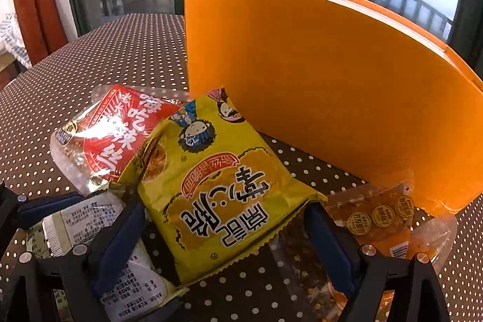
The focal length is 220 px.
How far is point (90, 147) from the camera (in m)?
0.114
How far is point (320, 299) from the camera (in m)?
0.093
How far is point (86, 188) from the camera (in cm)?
10.5
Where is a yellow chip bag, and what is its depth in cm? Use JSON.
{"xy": [217, 194], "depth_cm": 9.1}
